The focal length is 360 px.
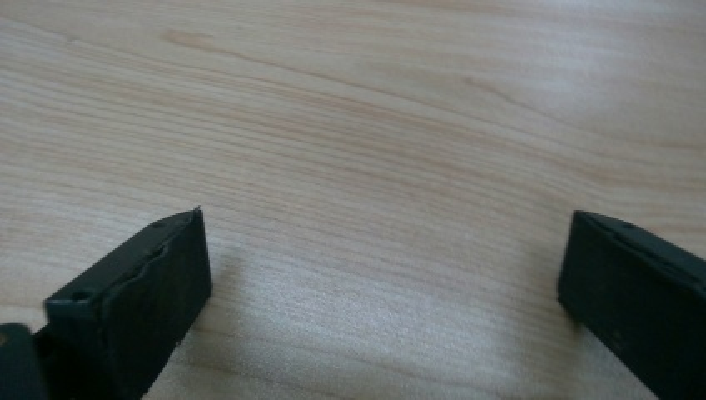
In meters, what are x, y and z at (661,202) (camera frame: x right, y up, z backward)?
(0.095, -0.001, -0.110)

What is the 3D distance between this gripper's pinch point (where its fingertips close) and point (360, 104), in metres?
0.042

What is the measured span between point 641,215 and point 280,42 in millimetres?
136

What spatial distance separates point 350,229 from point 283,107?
0.050 metres

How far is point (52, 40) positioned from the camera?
0.140 meters

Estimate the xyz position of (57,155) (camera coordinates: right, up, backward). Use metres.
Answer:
(-0.095, 0.014, -0.115)

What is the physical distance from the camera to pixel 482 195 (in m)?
0.110

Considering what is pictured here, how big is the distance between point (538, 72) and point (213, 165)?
119mm

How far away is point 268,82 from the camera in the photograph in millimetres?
130

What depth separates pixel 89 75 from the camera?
0.131 m

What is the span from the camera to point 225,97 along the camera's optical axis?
0.126m

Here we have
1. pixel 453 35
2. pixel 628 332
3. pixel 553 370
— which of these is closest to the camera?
pixel 628 332

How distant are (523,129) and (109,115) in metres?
0.141

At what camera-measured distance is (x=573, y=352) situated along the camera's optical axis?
9.1cm

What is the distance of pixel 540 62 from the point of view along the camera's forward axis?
135 millimetres

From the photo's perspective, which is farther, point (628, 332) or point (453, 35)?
point (453, 35)

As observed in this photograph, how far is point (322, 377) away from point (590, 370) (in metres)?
0.067

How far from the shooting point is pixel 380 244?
10.3cm

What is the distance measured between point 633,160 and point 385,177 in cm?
8.1

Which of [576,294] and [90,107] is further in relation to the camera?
[90,107]

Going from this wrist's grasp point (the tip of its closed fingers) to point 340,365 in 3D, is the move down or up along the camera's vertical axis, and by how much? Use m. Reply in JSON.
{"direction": "down", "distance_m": 0.034}

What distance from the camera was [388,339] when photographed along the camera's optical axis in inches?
3.61

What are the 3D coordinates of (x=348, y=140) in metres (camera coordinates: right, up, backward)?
(-0.001, 0.019, -0.118)

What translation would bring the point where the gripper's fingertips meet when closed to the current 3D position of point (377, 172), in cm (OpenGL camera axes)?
(-0.1, 1.5, -0.1)

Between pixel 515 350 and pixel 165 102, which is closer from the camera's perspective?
pixel 515 350

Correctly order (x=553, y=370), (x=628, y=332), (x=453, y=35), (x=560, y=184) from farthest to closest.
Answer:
(x=453, y=35)
(x=560, y=184)
(x=553, y=370)
(x=628, y=332)

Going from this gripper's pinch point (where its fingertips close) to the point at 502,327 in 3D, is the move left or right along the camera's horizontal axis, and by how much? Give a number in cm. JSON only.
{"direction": "right", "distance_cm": 3.0}
